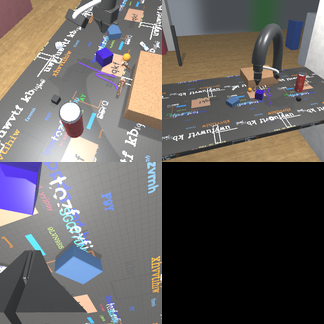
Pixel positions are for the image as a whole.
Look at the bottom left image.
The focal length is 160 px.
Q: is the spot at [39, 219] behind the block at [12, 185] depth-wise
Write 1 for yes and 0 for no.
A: 1
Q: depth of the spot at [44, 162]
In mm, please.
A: Approximately 179 millimeters.
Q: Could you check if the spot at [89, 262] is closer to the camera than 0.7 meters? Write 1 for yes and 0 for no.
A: 1
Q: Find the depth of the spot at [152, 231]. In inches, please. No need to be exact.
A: The depth is 11 inches.
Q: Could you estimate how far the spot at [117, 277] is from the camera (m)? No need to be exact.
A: I'd say 0.35 meters.
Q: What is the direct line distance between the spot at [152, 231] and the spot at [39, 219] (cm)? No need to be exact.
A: approx 18 centimeters
